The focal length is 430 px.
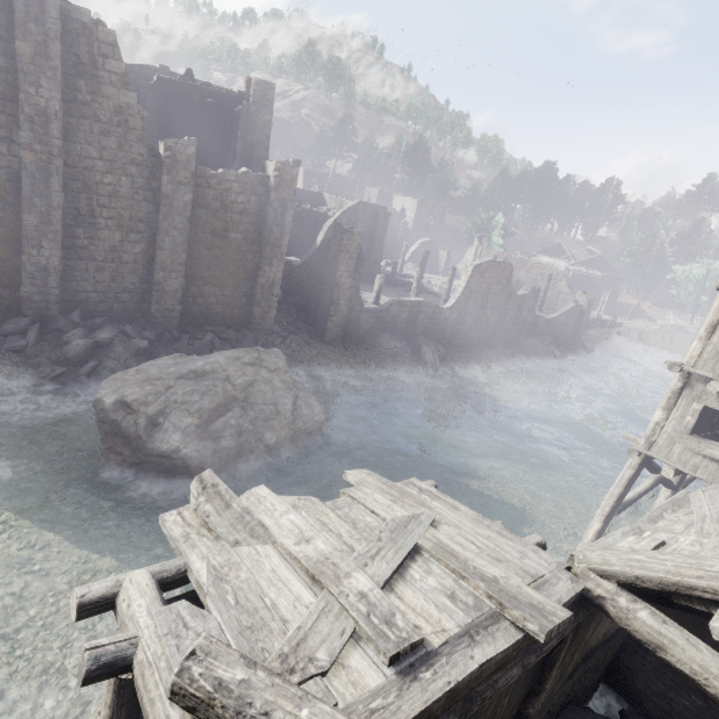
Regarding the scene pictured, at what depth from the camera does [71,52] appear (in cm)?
1514

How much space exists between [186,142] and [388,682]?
20280mm

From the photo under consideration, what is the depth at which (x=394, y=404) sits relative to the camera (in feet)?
78.2

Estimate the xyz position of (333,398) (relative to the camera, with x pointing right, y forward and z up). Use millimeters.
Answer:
(-1353, 22356, -1942)

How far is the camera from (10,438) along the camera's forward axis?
13632 millimetres

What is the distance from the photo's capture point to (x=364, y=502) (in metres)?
6.55

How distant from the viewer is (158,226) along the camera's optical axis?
19.0 m

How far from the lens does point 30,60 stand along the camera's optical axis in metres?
14.4

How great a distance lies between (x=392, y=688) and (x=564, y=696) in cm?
677

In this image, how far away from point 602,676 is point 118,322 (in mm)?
20876

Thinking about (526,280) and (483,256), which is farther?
(483,256)

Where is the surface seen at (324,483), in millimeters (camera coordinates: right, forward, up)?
(-1318, 16169, -4453)

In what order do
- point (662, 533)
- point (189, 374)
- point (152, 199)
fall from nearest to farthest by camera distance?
1. point (662, 533)
2. point (189, 374)
3. point (152, 199)

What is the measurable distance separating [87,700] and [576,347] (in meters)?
45.2

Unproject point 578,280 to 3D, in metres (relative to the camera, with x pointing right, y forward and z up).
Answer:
(34.66, 69.98, 12.76)

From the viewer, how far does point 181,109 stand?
83.4 feet

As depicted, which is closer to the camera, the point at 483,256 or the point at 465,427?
the point at 465,427

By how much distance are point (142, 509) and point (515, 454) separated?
667 inches

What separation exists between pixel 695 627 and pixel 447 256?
4831 centimetres

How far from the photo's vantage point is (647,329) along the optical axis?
195 feet

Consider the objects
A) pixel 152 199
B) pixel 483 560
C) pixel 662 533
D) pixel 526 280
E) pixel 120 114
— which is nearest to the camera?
pixel 483 560

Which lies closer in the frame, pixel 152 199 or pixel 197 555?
pixel 197 555

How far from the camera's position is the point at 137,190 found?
18182 millimetres
